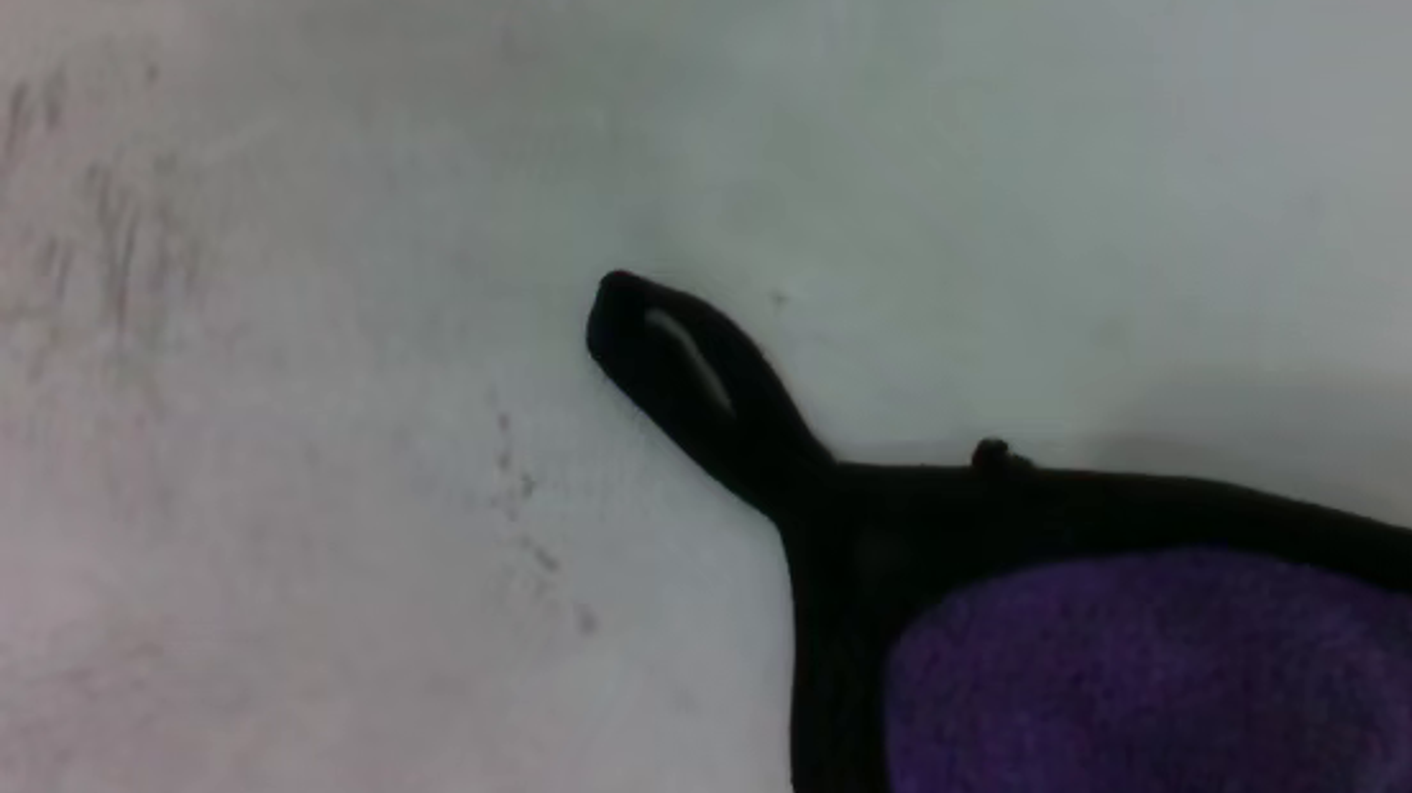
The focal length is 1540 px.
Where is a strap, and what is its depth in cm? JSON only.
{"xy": [661, 344], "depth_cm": 24.0}
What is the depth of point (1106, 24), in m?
0.27
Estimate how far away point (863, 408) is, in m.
0.24
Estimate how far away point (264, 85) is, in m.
0.25
